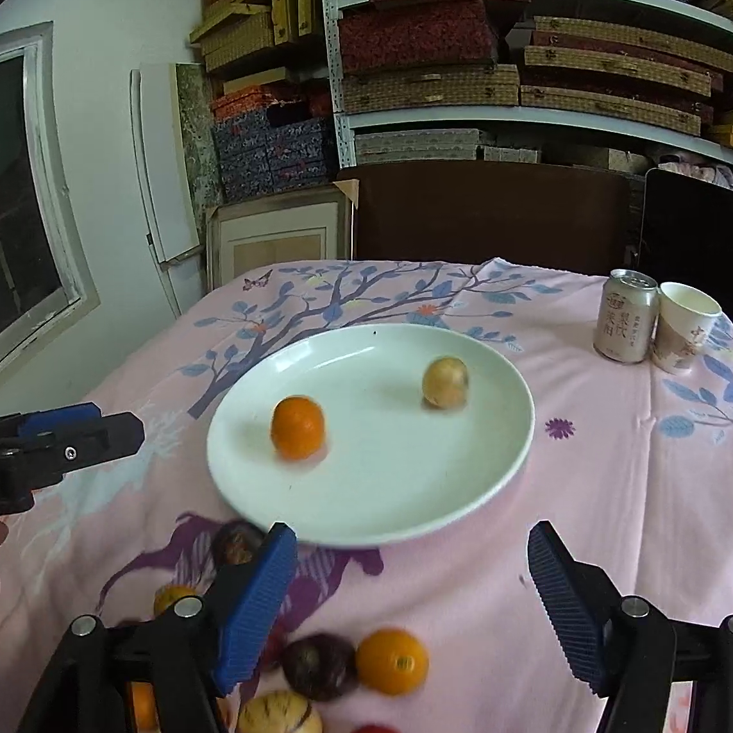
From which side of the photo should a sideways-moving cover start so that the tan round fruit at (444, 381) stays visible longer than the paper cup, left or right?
right
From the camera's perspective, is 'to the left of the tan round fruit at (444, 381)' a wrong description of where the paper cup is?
yes
